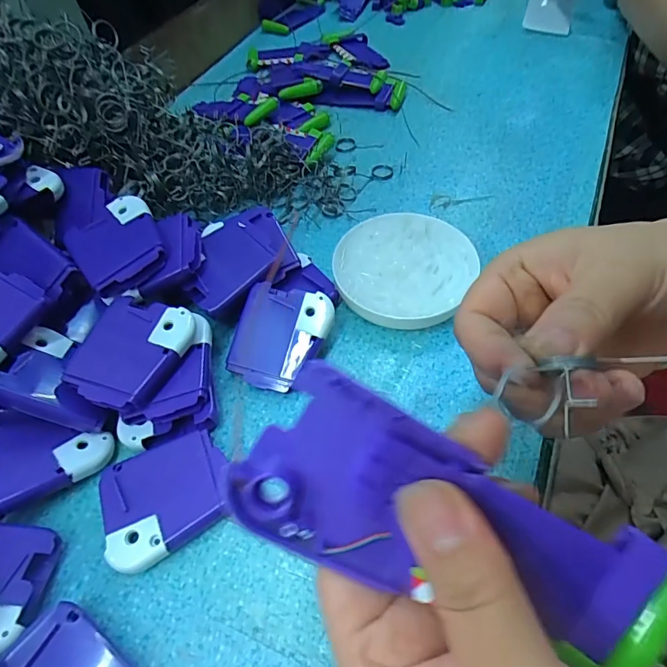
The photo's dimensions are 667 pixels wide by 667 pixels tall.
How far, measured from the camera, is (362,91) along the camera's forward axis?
17.24 inches

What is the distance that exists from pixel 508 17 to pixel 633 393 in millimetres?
577

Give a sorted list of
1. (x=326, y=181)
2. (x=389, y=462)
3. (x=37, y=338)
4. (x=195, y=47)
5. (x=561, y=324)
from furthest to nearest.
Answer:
1. (x=195, y=47)
2. (x=326, y=181)
3. (x=37, y=338)
4. (x=561, y=324)
5. (x=389, y=462)

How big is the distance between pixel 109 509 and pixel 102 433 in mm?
43

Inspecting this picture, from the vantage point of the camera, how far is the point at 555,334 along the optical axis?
0.484ft

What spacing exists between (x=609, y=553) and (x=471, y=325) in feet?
0.261

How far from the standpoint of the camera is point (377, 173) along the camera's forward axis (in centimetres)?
37.6

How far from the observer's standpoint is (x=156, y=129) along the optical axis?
1.045ft

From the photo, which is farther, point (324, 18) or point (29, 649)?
point (324, 18)

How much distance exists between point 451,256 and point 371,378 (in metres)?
0.106

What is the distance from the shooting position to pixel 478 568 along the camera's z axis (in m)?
0.106

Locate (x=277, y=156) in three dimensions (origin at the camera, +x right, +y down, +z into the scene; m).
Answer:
(-0.044, -0.138, 0.351)

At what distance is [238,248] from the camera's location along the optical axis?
286mm

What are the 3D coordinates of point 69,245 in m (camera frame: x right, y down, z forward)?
(-0.157, -0.052, 0.268)

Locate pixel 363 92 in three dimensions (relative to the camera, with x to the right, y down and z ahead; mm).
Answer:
(29, -233, 438)

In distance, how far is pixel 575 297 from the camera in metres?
0.153

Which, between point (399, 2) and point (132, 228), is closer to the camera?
point (132, 228)

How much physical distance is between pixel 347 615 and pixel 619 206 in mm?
618

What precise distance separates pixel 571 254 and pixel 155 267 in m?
0.214

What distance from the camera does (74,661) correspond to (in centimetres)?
18.2

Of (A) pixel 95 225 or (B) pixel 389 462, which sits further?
(A) pixel 95 225

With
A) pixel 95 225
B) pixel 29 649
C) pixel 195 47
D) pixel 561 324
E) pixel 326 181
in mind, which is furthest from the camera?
pixel 195 47

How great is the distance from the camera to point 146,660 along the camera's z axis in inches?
7.58
